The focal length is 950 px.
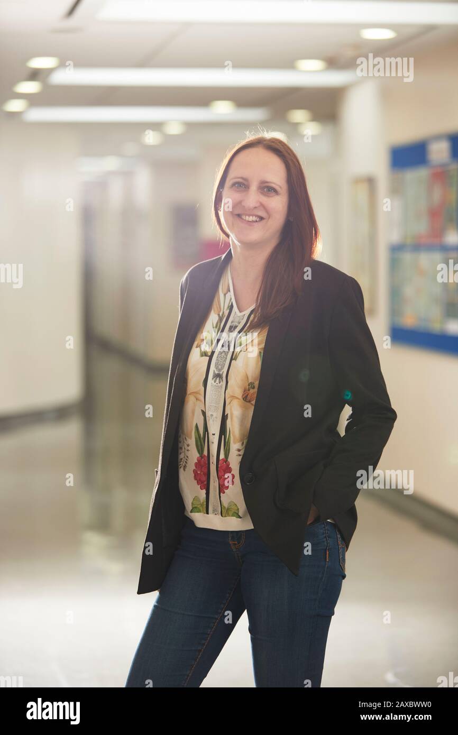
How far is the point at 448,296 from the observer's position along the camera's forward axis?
5156mm

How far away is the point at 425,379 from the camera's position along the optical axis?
17.9 feet

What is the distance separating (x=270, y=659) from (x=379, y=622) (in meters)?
2.32

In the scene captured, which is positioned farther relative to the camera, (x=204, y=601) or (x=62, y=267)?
(x=62, y=267)

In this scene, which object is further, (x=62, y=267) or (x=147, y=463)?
(x=62, y=267)

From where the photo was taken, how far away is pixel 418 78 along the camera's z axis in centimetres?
542

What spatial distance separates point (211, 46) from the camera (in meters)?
5.38

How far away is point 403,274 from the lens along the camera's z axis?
5.61 m

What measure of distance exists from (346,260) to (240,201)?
4.42m

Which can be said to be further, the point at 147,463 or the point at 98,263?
the point at 98,263

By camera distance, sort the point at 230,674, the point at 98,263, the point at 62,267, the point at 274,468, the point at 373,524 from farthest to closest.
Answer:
the point at 98,263
the point at 62,267
the point at 373,524
the point at 230,674
the point at 274,468

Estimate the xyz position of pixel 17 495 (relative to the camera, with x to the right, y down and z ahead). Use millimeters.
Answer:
(-1367, 824, 6105)

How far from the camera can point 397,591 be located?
428cm

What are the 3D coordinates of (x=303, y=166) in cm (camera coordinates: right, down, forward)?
(15, -41, 195)

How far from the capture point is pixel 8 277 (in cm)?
912

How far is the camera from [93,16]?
4.64m

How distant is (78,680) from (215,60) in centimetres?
386

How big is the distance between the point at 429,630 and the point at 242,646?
77cm

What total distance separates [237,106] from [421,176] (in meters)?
2.43

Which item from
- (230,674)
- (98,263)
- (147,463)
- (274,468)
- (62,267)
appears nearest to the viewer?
(274,468)

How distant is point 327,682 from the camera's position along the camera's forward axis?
3.36 metres

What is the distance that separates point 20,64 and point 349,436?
4.79 m

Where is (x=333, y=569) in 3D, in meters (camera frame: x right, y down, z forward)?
(0.19, 0.38, 1.76)
